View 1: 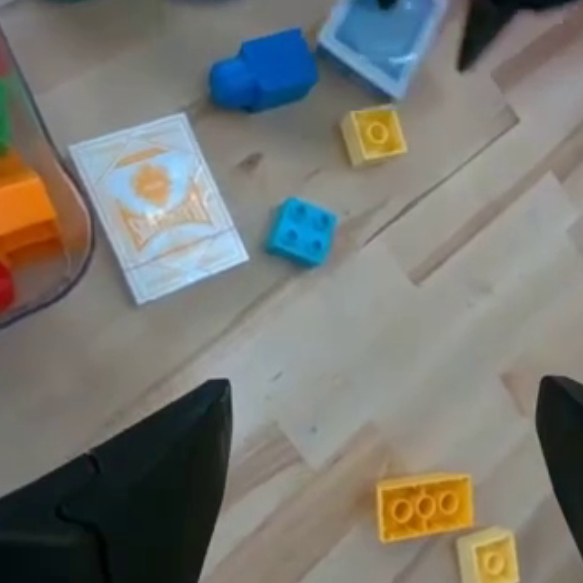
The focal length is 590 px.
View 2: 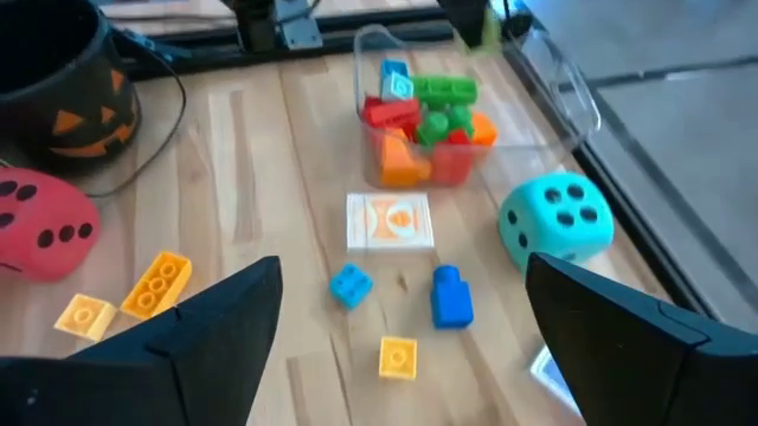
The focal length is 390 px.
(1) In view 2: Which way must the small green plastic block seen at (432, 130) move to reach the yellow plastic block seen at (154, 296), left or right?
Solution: left
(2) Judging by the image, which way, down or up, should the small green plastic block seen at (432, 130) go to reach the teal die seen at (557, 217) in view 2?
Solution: down
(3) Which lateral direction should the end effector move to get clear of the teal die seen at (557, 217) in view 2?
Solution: left
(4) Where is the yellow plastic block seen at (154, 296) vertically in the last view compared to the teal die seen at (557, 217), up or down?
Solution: down
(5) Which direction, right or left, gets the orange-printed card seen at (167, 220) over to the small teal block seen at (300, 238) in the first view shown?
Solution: right
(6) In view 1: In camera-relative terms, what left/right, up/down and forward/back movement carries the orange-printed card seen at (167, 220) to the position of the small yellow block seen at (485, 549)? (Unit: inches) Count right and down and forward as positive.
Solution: 7.4, 8.0, 2.2
